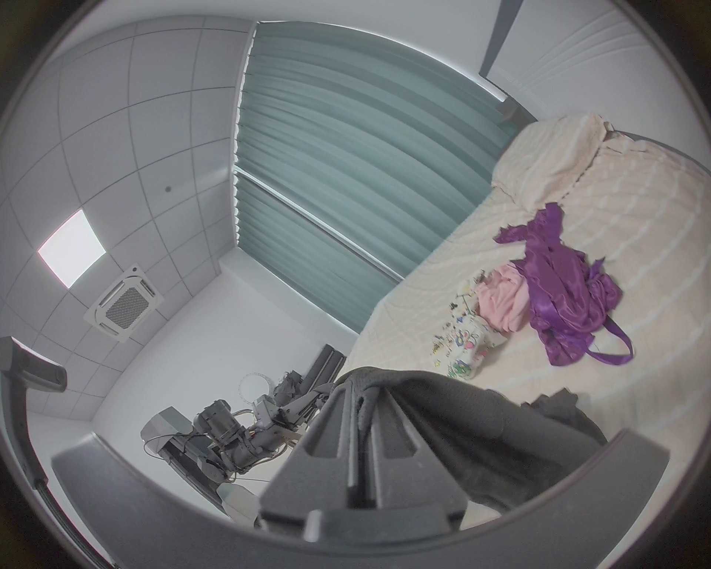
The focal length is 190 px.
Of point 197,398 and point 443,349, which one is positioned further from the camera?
point 197,398

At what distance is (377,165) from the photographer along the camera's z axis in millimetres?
1438

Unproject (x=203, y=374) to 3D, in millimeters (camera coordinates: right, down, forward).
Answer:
(-2339, 1393, 2330)

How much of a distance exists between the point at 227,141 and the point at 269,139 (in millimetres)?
641

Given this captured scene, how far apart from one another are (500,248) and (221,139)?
2763mm

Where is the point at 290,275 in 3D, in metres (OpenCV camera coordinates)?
(-1.057, -0.149, 3.067)

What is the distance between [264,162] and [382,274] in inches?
74.76

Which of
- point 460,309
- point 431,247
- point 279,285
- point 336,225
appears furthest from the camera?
point 279,285

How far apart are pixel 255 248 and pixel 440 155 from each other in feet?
9.83

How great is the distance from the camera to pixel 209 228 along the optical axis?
2357 millimetres

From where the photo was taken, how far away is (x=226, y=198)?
2307 millimetres

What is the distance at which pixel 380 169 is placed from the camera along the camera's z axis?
4.759 feet

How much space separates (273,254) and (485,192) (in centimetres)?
287.7

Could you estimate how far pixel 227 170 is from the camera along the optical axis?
200.6cm

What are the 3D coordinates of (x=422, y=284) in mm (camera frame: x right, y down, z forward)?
(424, -1, 1163)

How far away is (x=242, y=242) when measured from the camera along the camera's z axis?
3102 mm

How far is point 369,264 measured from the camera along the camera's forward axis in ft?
7.20

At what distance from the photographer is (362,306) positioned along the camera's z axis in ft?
9.10

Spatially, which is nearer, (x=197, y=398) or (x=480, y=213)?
(x=480, y=213)

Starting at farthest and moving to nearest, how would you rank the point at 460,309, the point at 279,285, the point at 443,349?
the point at 279,285 → the point at 443,349 → the point at 460,309

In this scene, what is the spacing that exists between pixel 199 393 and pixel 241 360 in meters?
0.89

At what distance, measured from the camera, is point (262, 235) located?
2713 mm

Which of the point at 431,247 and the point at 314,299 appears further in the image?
the point at 314,299
